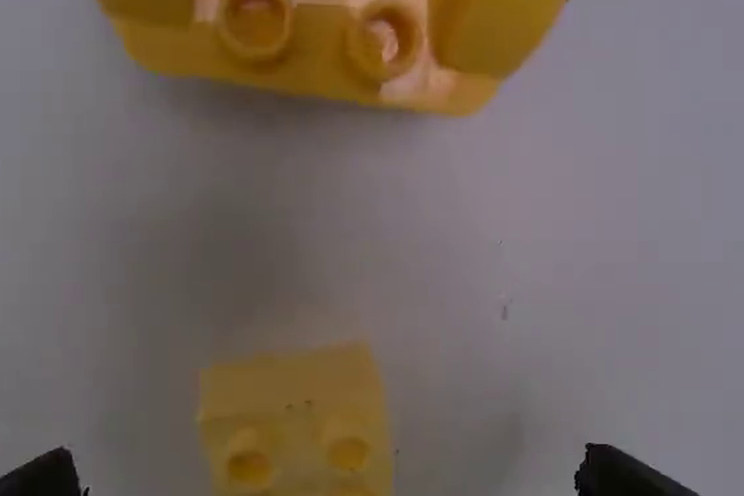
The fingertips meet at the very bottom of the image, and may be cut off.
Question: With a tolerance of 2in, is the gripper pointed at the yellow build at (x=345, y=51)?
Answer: No

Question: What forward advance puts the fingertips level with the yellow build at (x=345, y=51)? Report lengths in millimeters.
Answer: 7

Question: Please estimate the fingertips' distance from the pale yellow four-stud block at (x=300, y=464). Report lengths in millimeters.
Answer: 10

